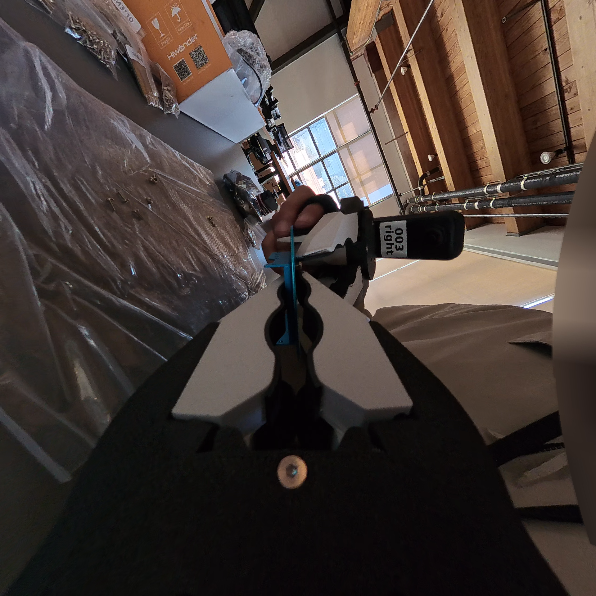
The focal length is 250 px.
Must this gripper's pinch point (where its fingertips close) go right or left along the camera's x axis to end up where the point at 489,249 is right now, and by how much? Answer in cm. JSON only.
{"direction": "right", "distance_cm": 259.7}

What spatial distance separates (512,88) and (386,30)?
2939mm

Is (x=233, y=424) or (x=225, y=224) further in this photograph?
(x=225, y=224)

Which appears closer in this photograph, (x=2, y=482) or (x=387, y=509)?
(x=387, y=509)

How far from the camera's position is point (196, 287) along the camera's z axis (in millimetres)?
192

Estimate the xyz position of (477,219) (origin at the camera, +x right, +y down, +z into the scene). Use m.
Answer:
(3.099, -1.358, 4.315)

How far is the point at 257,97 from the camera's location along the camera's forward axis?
0.48 m

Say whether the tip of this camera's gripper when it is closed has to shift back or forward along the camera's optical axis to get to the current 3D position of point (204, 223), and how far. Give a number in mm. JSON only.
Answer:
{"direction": "forward", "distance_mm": 100}

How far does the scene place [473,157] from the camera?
3.98 metres

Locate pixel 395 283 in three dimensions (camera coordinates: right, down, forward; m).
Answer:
(1.571, -0.228, 4.037)

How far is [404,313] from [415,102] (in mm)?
6067

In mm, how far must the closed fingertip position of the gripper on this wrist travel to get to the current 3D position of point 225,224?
192

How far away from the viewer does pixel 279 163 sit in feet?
7.45

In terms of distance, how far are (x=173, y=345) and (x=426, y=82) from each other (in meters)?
5.40

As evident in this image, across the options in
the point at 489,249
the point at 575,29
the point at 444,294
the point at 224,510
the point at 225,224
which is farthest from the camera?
the point at 489,249

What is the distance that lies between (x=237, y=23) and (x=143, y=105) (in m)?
2.16

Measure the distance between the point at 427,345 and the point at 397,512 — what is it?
29.7 cm

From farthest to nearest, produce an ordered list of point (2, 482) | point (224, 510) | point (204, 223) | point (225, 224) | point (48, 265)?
point (225, 224) → point (204, 223) → point (48, 265) → point (2, 482) → point (224, 510)

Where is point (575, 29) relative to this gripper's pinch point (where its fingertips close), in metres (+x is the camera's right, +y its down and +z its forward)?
(2.083, -1.999, 1.723)

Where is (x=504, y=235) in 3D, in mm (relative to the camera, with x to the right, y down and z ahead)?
(2945, -889, 3570)

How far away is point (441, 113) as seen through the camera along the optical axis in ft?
12.98

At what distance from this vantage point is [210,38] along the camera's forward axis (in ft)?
0.92

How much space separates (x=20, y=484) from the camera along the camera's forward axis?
0.07 metres

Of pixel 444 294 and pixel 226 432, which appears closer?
pixel 226 432

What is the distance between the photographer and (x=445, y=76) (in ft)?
12.49

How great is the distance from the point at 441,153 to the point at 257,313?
5336 mm

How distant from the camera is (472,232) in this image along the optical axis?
13.939ft
